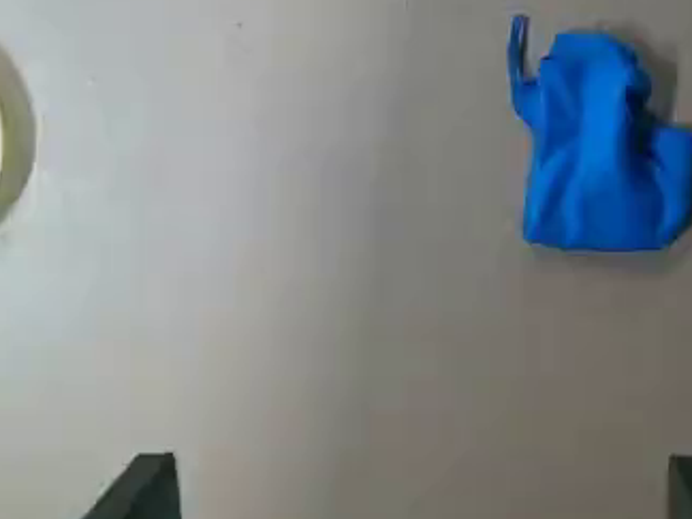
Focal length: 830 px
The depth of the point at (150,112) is 23.5 in.
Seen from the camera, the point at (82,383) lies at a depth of 25.7 in.
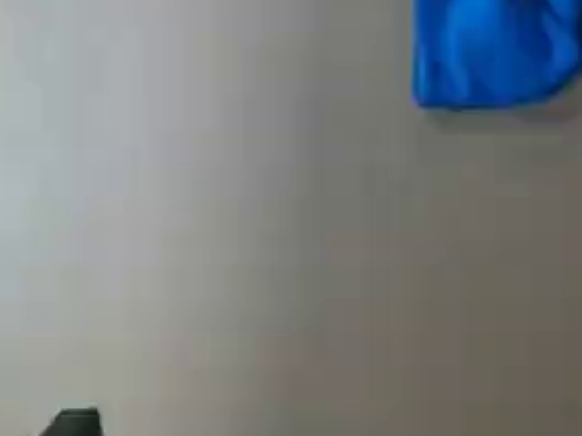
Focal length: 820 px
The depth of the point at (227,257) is 24.5 in.
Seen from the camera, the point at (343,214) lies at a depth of 23.7 in.
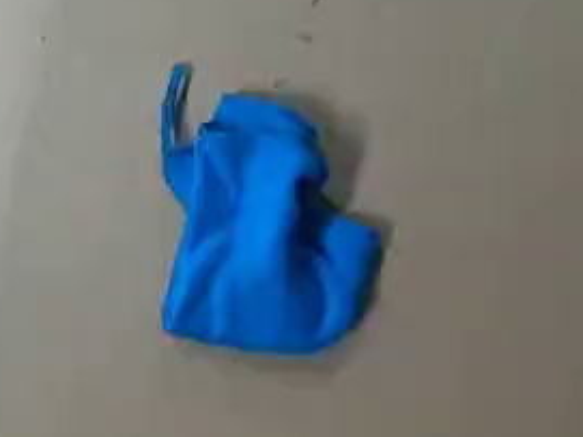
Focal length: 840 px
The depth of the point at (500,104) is 19.2 in.
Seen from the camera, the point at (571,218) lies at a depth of 20.0 in.
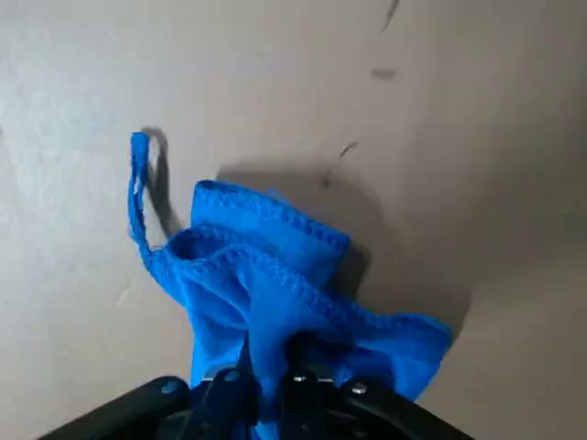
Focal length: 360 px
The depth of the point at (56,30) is 4.5 in.
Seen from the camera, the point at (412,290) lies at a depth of 6.0 in.
